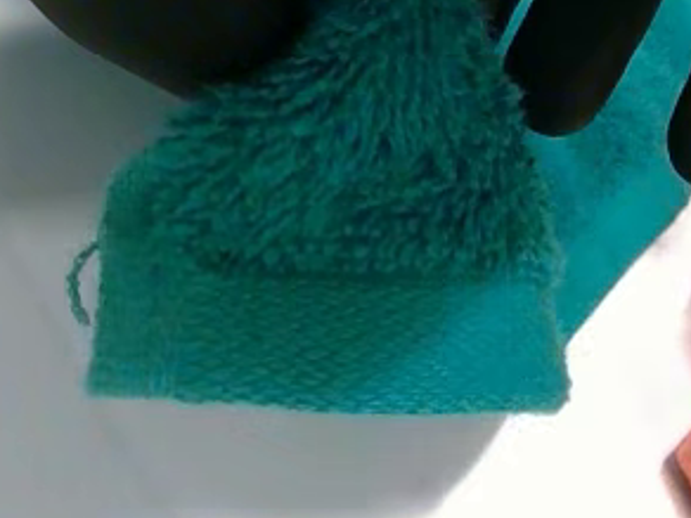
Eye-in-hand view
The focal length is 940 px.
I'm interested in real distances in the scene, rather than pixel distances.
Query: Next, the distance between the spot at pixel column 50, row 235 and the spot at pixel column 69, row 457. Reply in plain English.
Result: Measured in 3D, the distance from the spot at pixel column 50, row 235 to the spot at pixel column 69, row 457 is 2.9cm.
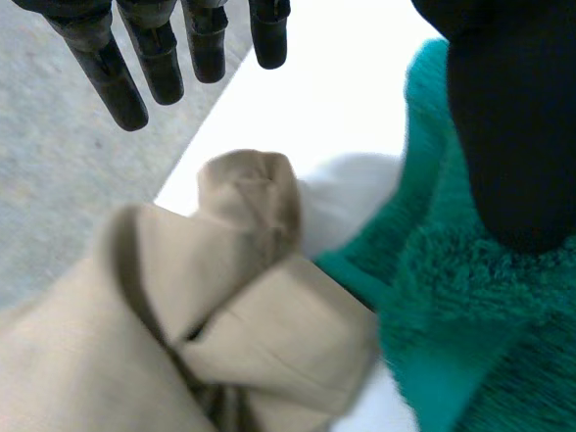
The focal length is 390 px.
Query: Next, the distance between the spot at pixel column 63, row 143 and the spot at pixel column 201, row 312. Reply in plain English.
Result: Measured in 3D, the distance from the spot at pixel column 63, row 143 to the spot at pixel column 201, row 312 is 45.1cm.
